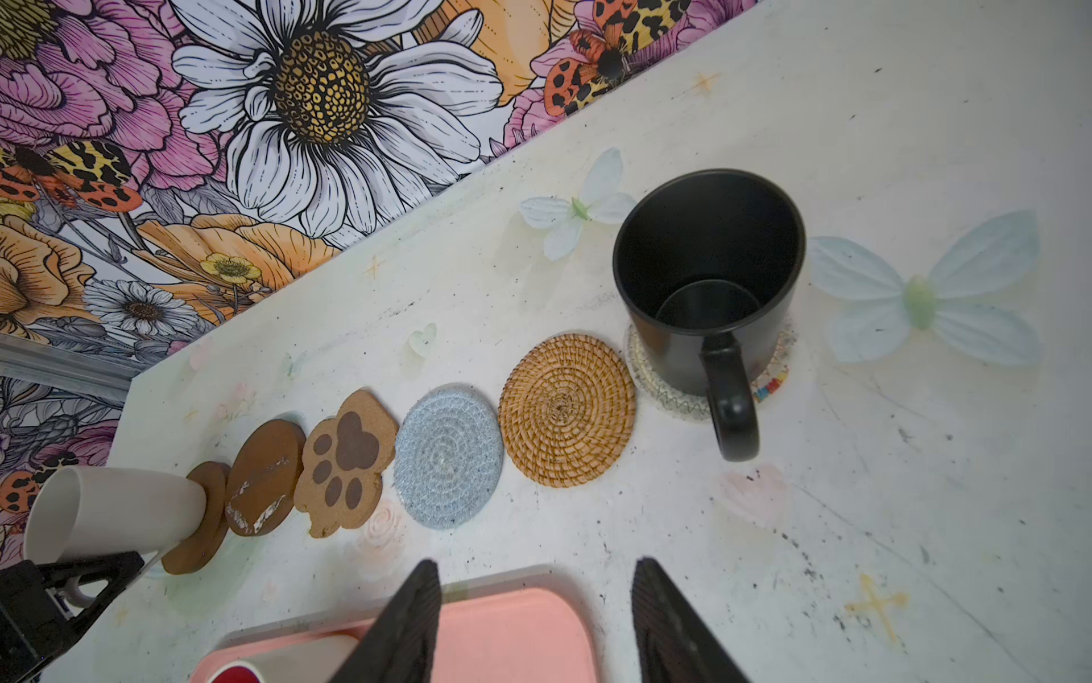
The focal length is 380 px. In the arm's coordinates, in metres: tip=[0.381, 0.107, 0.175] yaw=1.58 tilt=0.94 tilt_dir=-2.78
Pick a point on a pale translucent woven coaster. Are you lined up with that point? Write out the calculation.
Pale translucent woven coaster: at (667, 396)
Going straight down, the gripper lands at: (649, 551)
Gap right in the image: about 0.023 m
Gap up in the image: about 0.088 m
Image right, in the arm's axes = (cos(yaw), sin(yaw)) = (cos(1.58), sin(1.58)) = (-0.009, 1.000)
Image up, in the arm's axes = (-sin(yaw), cos(yaw)) = (-1.000, -0.009)
Move = gap right * image right + gap up * image up = 0.023 * (-0.009, 1.000) + 0.088 * (-1.000, -0.009) = (-0.088, 0.022) m
New position = tip + move = (0.381, 0.107) + (-0.088, 0.022) = (0.293, 0.129) m
Distance to move = sqrt((-0.088)^2 + 0.022^2) = 0.091 m
Lined up (within 0.02 m)? 0.091 >= 0.02, so no
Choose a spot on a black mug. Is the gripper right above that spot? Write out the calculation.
Black mug: at (708, 283)
Going straight down, the gripper lands at: (649, 551)
Gap right in the image: about 0.059 m
Gap up in the image: about 0.149 m
Image right, in the arm's axes = (cos(yaw), sin(yaw)) = (cos(1.58), sin(1.58)) = (-0.009, 1.000)
Image up, in the arm's axes = (-sin(yaw), cos(yaw)) = (-1.000, -0.009)
Move = gap right * image right + gap up * image up = 0.059 * (-0.009, 1.000) + 0.149 * (-1.000, -0.009) = (-0.150, 0.058) m
New position = tip + move = (0.381, 0.107) + (-0.150, 0.058) = (0.231, 0.165) m
Distance to move = sqrt((-0.150)^2 + 0.058^2) = 0.161 m
Lined up (within 0.02 m)? 0.161 >= 0.02, so no
